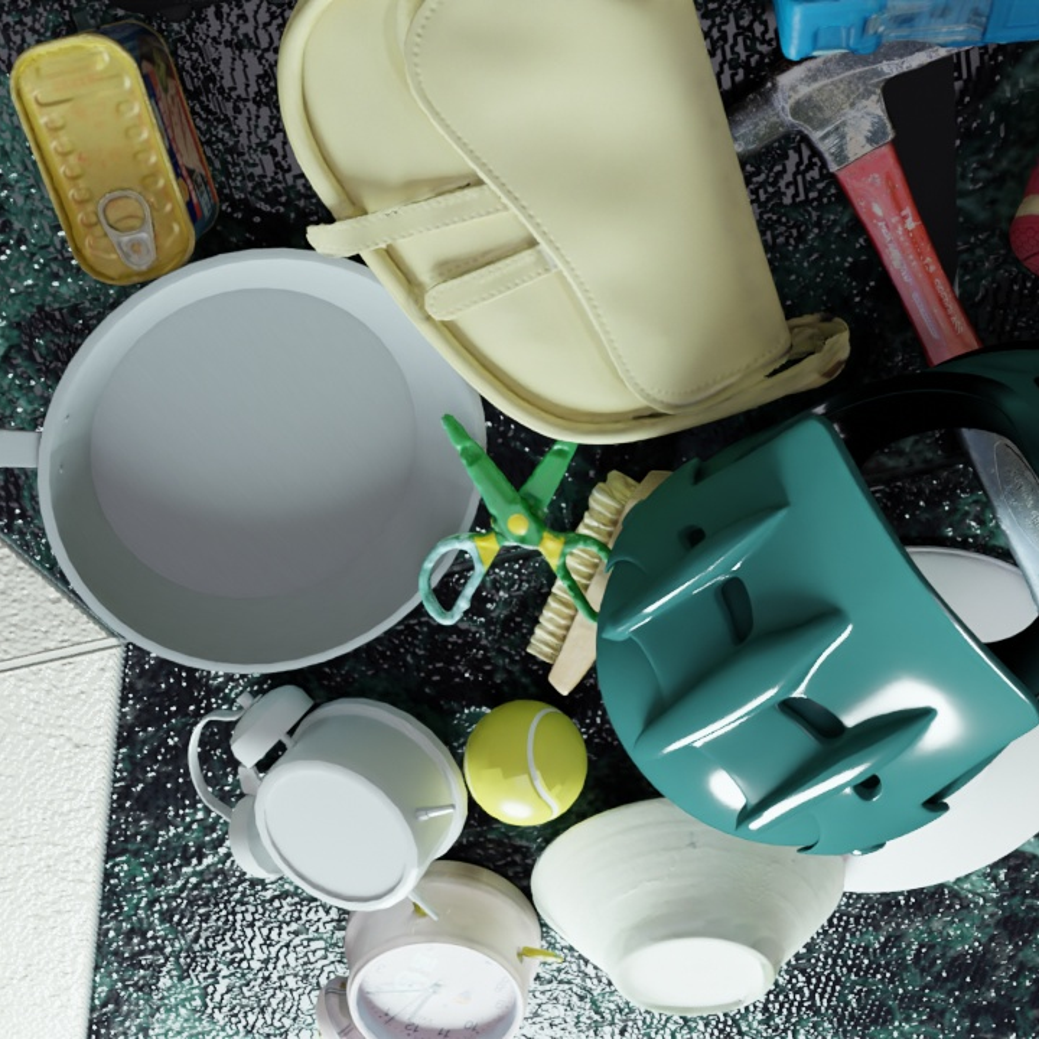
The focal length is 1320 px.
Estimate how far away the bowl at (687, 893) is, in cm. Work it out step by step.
Edge pixels: (531, 889), (843, 889)
Physical size ≈ 17.1 cm
Apparent size = 843 - 531 = 312 px
Depth = focal length · physical size / apparent size = 1320 · 17.1 / 312 = 72.3 cm
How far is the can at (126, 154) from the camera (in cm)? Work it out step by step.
Edge pixels: (79, 33), (161, 277)
Physical size ≈ 10.9 cm
Apparent size = √((161 - 79)² + (277 - 33)²) = 257 px
Depth = focal length · physical size / apparent size = 1320 · 10.9 / 257 = 56.0 cm
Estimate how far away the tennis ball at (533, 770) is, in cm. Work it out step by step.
Edge pixels: (525, 699), (525, 826)
Physical size ≈ 6.7 cm
Apparent size = 826 - 699 = 127 px
Depth = focal length · physical size / apparent size = 1320 · 6.7 / 127 = 69.6 cm
